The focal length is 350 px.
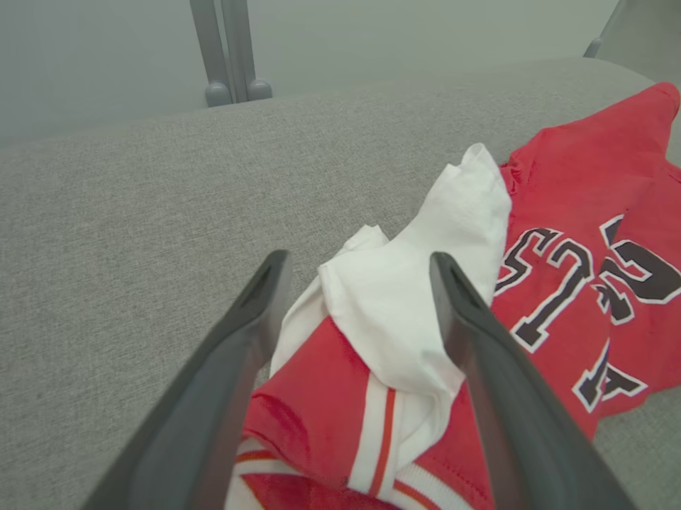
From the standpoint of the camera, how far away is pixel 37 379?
15.8 cm

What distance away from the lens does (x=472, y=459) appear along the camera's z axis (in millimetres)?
127

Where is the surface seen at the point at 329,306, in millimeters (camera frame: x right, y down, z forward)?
(-5, 23, 155)

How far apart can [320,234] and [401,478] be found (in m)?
0.135

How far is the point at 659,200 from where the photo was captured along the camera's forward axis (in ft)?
0.863

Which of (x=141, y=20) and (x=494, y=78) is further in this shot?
(x=141, y=20)

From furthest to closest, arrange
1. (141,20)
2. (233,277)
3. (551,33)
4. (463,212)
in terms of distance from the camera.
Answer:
(551,33), (141,20), (233,277), (463,212)

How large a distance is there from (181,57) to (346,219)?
0.489 metres

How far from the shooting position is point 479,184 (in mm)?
159

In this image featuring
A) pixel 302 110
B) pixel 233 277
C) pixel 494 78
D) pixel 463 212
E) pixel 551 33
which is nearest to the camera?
pixel 463 212

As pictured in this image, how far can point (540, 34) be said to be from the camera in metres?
0.799

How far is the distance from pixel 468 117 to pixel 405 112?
0.060 meters

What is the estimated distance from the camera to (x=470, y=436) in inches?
5.21

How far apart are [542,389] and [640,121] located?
1.015 ft

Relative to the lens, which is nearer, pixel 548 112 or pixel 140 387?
pixel 140 387

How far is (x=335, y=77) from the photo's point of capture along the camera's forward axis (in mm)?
661

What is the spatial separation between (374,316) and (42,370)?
156 mm

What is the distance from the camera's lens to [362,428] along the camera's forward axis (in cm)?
13.1

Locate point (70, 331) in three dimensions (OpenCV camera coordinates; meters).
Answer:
(-0.133, 0.038, 0.172)

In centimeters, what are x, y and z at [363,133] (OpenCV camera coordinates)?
(2.0, -10.4, 29.2)

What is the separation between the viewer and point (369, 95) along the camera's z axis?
349 mm

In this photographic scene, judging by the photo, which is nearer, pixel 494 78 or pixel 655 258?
pixel 655 258

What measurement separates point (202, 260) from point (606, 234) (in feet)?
0.727
